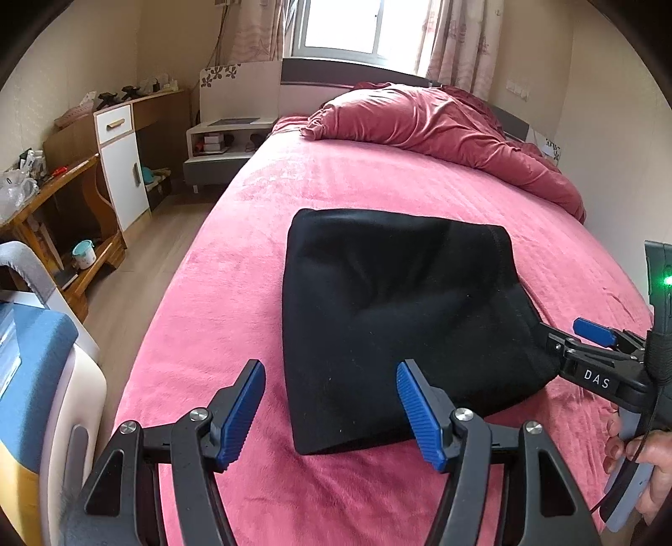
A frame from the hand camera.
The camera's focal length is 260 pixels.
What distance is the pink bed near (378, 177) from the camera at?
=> 0.574 meters
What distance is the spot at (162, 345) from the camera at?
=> 0.225 meters
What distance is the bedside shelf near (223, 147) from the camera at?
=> 1.277 meters
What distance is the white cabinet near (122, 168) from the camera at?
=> 0.821 meters
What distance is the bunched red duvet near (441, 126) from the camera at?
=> 0.808 meters
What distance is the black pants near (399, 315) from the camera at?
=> 0.202 meters
